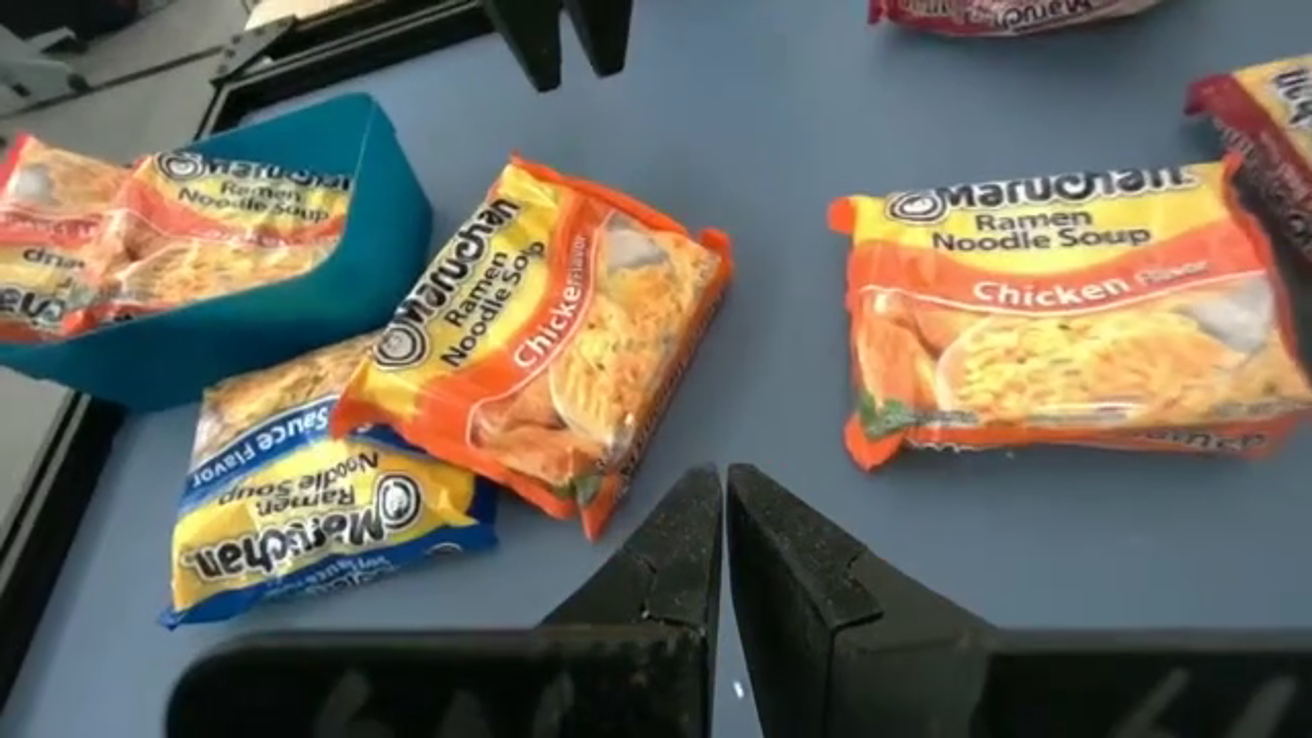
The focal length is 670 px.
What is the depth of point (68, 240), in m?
0.304
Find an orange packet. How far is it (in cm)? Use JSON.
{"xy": [521, 372], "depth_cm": 24.3}
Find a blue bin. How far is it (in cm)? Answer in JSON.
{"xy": [152, 359], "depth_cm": 30.2}
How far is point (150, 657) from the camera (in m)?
0.268
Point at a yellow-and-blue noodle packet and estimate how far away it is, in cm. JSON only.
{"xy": [312, 511], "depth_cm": 24.5}
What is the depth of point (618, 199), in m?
0.286
